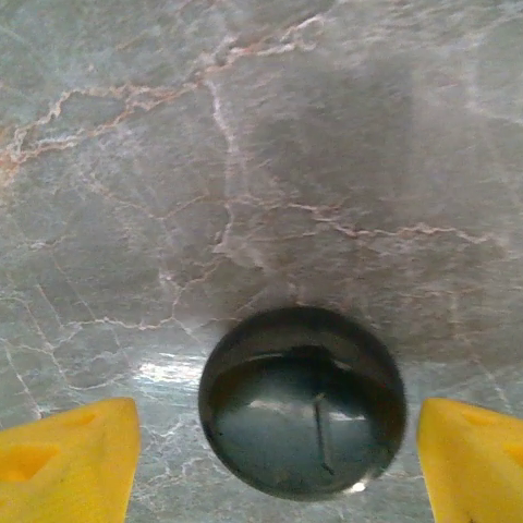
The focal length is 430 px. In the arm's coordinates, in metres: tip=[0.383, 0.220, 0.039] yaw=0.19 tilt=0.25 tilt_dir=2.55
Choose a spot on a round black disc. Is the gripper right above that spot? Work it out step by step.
Round black disc: at (302, 414)
Spot straight below the gripper: (278, 418)
Gap right in the picture ≈ 0.005 m
Gap up in the picture ≈ 0.001 m
Picture right, in the arm's axes = (cos(yaw), sin(yaw)) = (cos(0.19), sin(0.19)) = (0.982, 0.189)
Picture up, in the arm's axes = (-sin(yaw), cos(yaw)) = (-0.189, 0.982)
Move = gap right × picture right + gap up × picture up = 0.005 × (0.982, 0.189) + 0.001 × (-0.189, 0.982) = (0.005, 0.002) m
Target = tip + move = (0.383, 0.220) + (0.005, 0.002) = (0.388, 0.222) m
Distance to move = √(0.005² + 0.002²) = 0.005 m
Lined up (within 0.02 m)? 0.005 < 0.02, so yes
